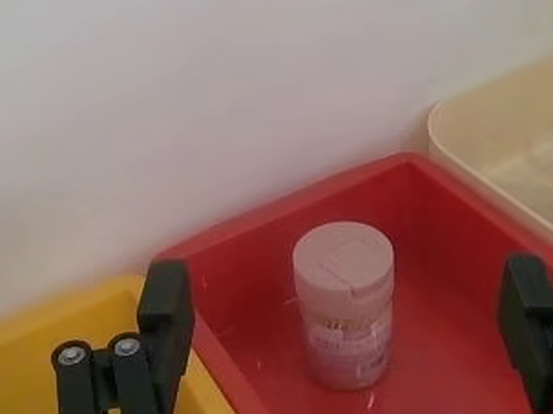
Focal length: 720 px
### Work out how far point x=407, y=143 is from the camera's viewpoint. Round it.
Approximately 48 cm.

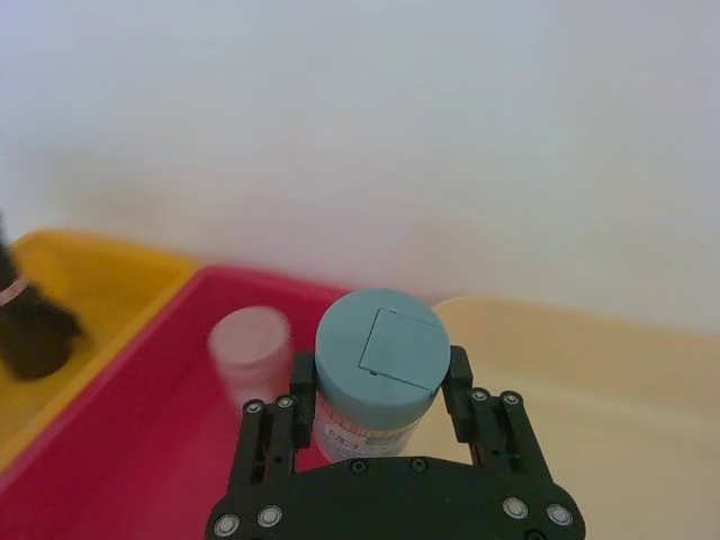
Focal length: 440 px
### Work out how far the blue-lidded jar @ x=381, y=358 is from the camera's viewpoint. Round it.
Approximately 15 cm.

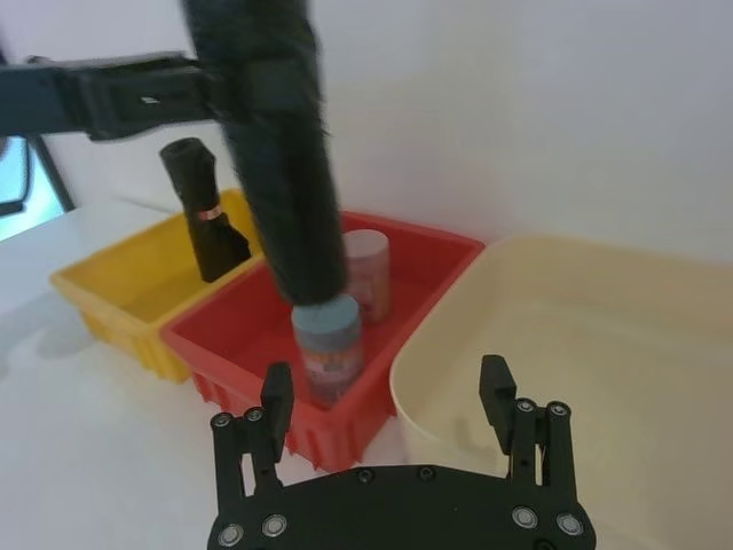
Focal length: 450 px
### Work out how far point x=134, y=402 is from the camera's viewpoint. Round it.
Approximately 39 cm.

